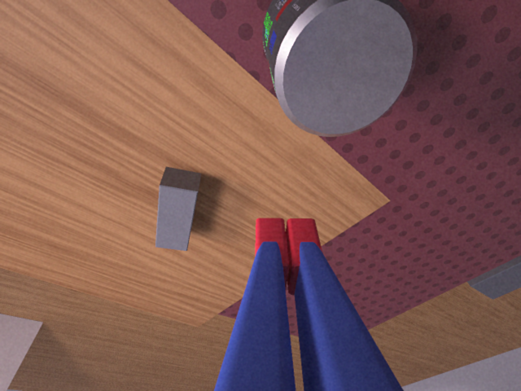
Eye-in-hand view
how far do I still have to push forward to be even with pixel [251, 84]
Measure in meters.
0.196

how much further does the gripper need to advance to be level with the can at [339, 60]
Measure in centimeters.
8.6

